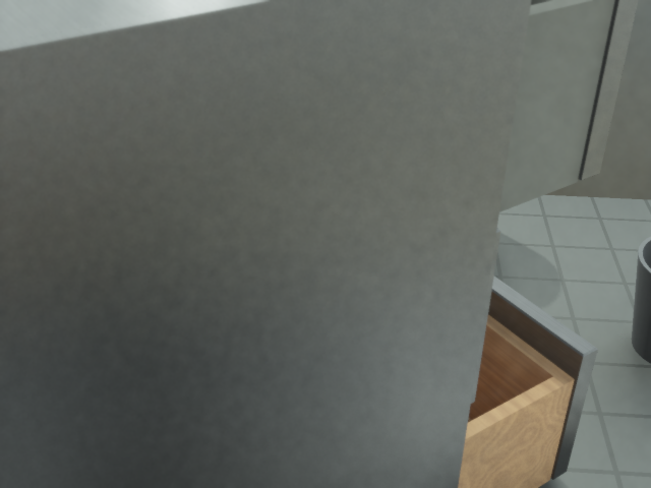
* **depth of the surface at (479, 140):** 29.7 centimetres.
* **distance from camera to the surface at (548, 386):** 44.9 centimetres.
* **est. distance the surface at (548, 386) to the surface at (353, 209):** 22.5 centimetres.
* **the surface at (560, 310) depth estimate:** 64.8 centimetres.
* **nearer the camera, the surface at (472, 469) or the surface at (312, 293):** The surface at (312, 293).
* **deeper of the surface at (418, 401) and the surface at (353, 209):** The surface at (418, 401).
